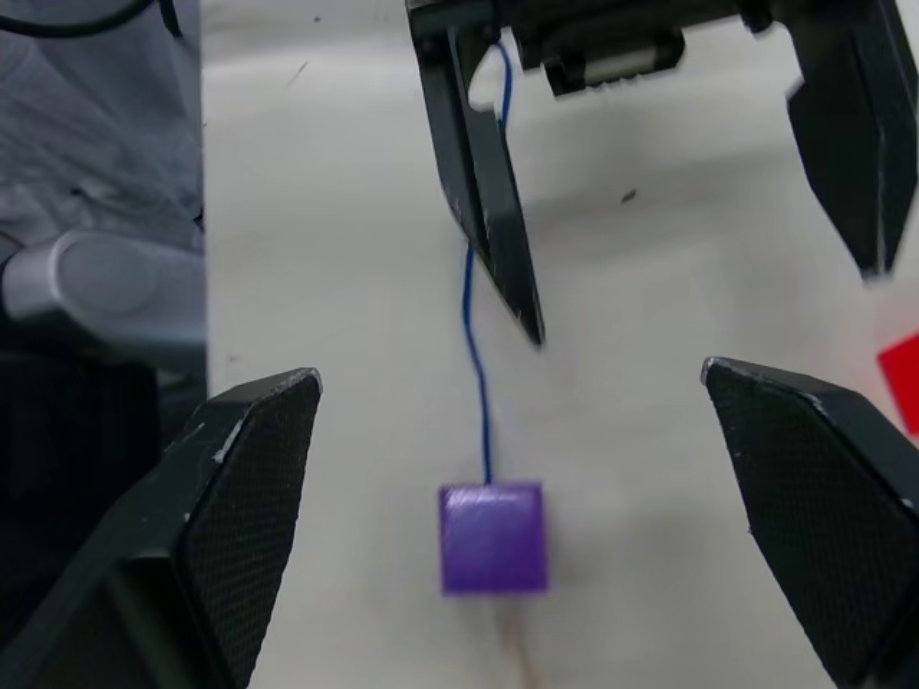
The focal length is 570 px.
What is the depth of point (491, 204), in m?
0.14
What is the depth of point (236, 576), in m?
0.07
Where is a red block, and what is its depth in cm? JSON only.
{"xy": [898, 362], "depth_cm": 17.6}
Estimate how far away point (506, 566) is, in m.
0.14
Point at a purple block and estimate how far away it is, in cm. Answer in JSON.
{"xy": [493, 524], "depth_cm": 14.6}
